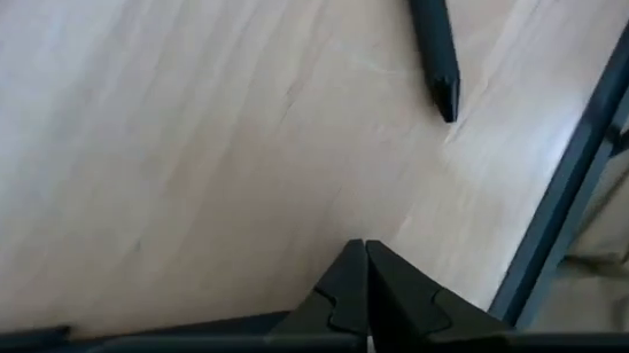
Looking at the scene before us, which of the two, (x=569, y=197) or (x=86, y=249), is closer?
(x=86, y=249)

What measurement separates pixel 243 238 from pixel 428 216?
0.055m

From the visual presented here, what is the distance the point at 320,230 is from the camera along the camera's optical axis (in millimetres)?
102

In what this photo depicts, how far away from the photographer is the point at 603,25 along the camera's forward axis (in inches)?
4.76

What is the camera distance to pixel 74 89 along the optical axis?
0.296 feet

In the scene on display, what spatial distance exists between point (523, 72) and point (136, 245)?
0.123 m

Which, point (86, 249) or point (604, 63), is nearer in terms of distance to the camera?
point (86, 249)

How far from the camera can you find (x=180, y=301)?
0.096 m

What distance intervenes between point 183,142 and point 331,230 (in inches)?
1.79

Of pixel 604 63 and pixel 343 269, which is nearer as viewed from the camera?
pixel 343 269

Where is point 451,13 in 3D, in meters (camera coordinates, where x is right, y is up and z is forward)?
(0.040, 0.048, 0.109)

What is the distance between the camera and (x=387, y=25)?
0.345 feet

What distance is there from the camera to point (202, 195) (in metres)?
0.097

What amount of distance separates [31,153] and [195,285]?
0.164 ft

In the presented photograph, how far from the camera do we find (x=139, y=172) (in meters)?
0.094

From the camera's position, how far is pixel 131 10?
9.2 cm

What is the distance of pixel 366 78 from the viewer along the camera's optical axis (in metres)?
0.105

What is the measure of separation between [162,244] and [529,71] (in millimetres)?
120

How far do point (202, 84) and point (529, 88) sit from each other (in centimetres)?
9.9

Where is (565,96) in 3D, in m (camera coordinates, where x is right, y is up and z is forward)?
(0.082, 0.026, 0.119)

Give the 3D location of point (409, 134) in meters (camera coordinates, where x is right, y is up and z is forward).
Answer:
(0.028, 0.012, 0.108)
